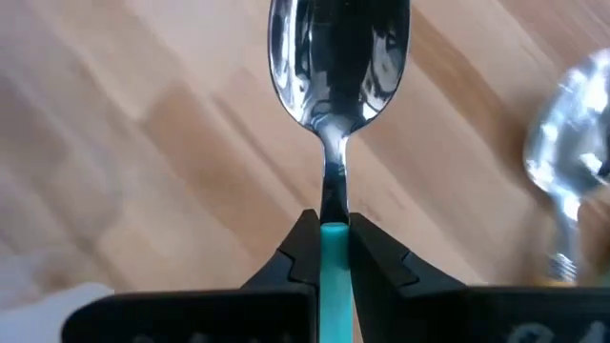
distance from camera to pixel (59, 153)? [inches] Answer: It's 7.3 inches away.
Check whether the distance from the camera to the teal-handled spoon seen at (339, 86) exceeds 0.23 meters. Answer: No.
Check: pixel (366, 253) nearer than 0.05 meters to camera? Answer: No.
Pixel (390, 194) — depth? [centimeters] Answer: 15.5 centimeters or so.
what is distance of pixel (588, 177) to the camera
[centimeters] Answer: Somewhere near 13.4 centimeters.
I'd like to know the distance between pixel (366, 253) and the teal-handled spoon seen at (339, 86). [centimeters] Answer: They're about 5.5 centimeters apart.
